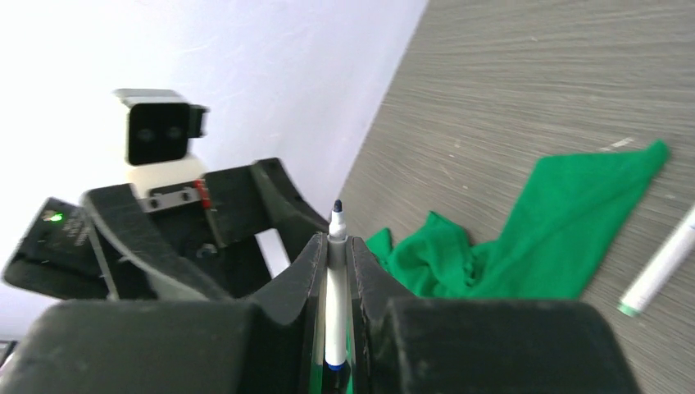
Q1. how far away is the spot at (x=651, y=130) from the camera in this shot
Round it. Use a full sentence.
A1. From where the picture was taken, the spot at (x=651, y=130) is about 11 inches away.

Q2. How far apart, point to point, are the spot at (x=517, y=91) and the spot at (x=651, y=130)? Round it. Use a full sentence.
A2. Measured in 3D, the distance from the spot at (x=517, y=91) to the spot at (x=651, y=130) is 6 inches.

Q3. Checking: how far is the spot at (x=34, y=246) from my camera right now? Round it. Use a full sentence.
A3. In this image, the depth of the spot at (x=34, y=246) is roughly 9 inches.

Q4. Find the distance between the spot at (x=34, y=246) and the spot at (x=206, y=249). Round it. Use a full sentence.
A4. The spot at (x=206, y=249) lies at a distance from the spot at (x=34, y=246) of about 4 inches.

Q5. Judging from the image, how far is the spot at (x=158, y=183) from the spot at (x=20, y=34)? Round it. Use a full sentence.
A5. The real-world distance between the spot at (x=158, y=183) and the spot at (x=20, y=34) is approximately 19 inches.

